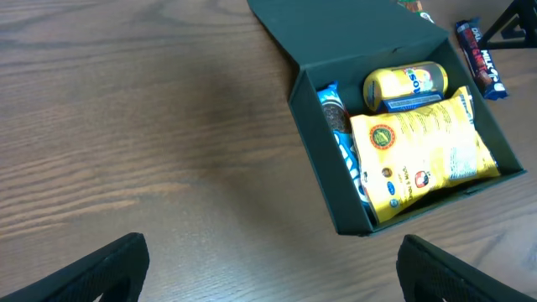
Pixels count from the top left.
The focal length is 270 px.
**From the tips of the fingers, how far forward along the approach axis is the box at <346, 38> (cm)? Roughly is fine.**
29

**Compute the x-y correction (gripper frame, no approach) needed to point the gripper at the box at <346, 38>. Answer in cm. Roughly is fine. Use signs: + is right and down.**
[9, -5]

